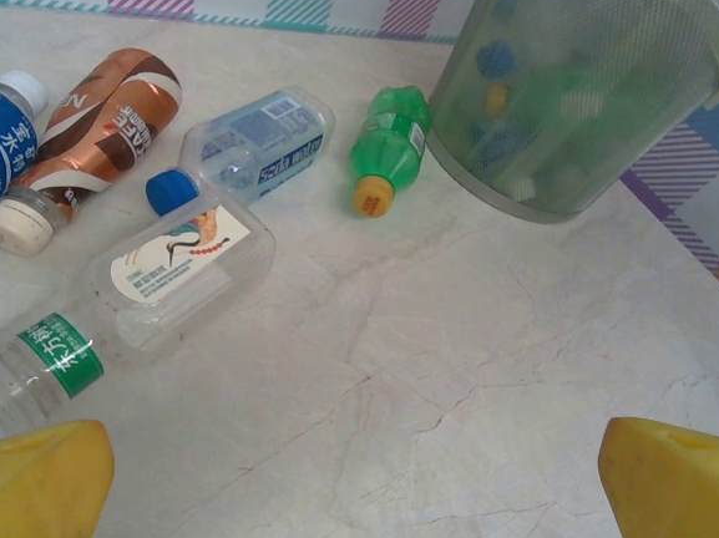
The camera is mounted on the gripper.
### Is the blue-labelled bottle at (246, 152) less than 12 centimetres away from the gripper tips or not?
No

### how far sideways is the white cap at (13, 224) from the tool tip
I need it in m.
Close to 0.188 metres to the left.

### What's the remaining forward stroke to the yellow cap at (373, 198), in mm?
Something like 292 millimetres.

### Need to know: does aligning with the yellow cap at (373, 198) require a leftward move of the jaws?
No

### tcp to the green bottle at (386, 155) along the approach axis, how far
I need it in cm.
32.3 centimetres.

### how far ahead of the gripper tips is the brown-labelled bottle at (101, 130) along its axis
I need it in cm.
24.4 centimetres ahead.

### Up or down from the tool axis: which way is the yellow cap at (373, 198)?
Move down.

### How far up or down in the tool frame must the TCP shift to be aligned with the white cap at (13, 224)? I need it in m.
It's 0.027 metres down.

